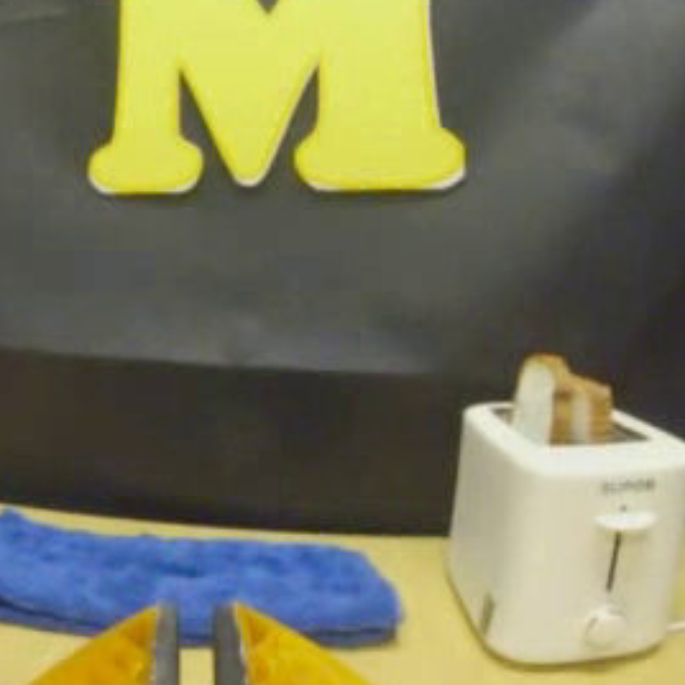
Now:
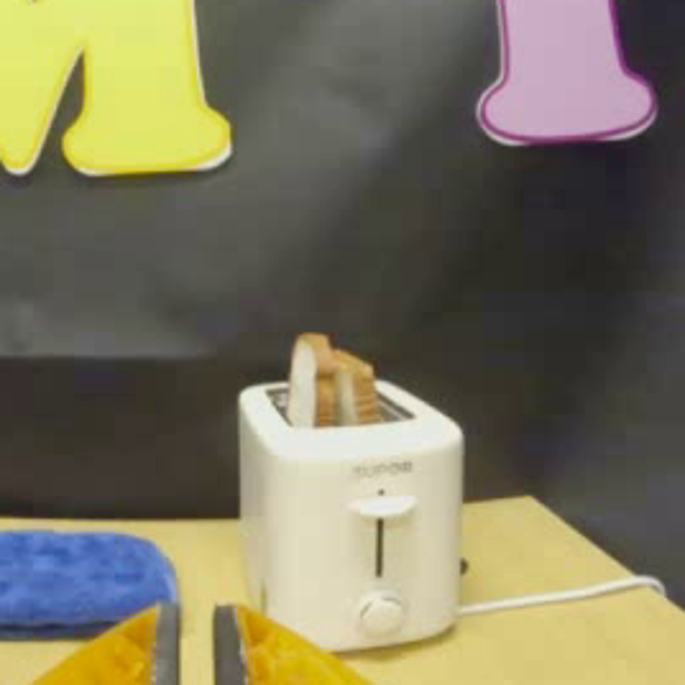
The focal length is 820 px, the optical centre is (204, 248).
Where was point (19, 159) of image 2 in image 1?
[249, 170]
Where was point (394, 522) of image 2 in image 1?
[632, 538]
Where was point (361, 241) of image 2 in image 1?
[587, 266]
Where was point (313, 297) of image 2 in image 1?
[538, 319]
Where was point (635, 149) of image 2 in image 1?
out of view
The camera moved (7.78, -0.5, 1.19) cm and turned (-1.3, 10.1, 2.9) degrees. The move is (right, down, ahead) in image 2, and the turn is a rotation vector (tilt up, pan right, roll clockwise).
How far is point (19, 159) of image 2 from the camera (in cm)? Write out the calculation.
In image 1: (249, 170)
Lens distortion: too large to triangulate
Depth by eye ~ 74.1 cm
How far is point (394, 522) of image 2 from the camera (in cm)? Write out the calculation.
In image 1: (632, 538)
Lens distortion: too large to triangulate
Depth by eye ~ 45.5 cm
